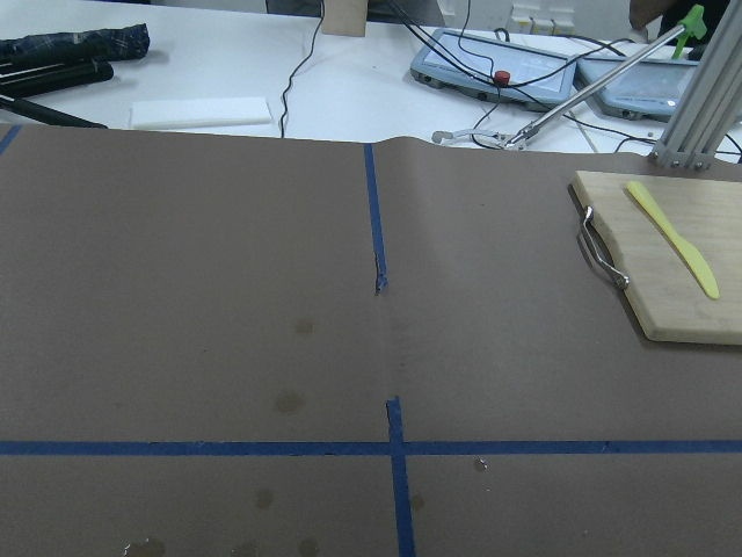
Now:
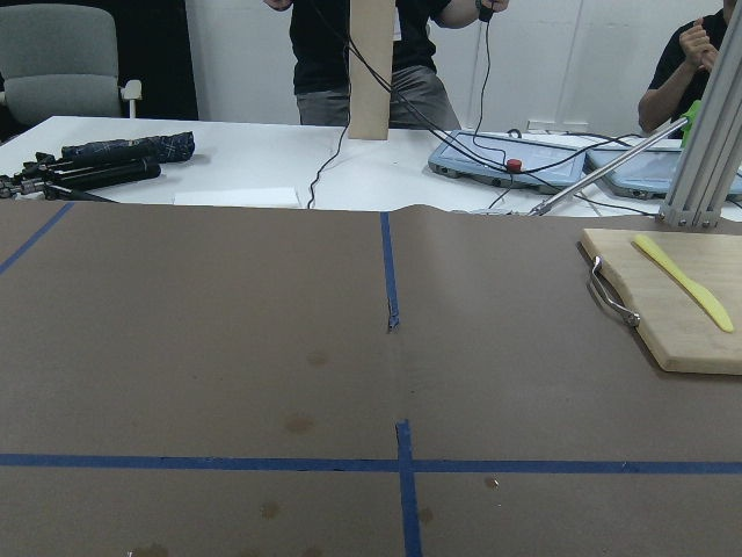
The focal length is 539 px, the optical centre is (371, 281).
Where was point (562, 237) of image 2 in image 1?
[554, 178]
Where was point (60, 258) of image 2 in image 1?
[13, 199]
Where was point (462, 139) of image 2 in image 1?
[446, 42]
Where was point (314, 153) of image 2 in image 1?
[285, 52]
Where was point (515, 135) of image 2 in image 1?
[502, 36]
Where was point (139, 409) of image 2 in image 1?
[120, 387]
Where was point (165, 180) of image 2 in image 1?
[119, 84]
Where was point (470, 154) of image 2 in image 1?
[455, 62]
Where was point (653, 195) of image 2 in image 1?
[642, 116]
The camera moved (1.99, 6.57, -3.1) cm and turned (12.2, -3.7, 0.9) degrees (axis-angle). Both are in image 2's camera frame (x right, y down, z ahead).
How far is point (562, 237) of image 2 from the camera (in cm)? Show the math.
In image 1: (554, 178)
Lens distortion: small
With the camera's turn undone = (554, 178) rotated by (-12.2, 3.7, -0.9) degrees = (589, 290)
Shift in y = 290 - 237 = 53 px
Pixels from centre = 290 - 281 = 9 px
Depth = (focal length × move down - pixels from centre × move ahead) / shift = (539 × 6.57 - 9 × (-3.1)) / 53 = (3541.23 - (-27.9)) / 53 = 3569.13 / 53 = 67.3 cm
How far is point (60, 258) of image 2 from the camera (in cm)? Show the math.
In image 1: (13, 199)
Lens distortion: small
With the camera's turn undone = (13, 199) rotated by (-12.2, 3.7, -0.9) degrees = (64, 321)
Shift in y = 321 - 258 = 63 px
Pixels from centre = 321 - 281 = 40 px
Depth = (focal length × move down - pixels from centre × move ahead) / shift = (539 × 6.57 - 40 × (-3.1)) / 63 = (3541.23 - (-124)) / 63 = 3665.23 / 63 = 58.2 cm
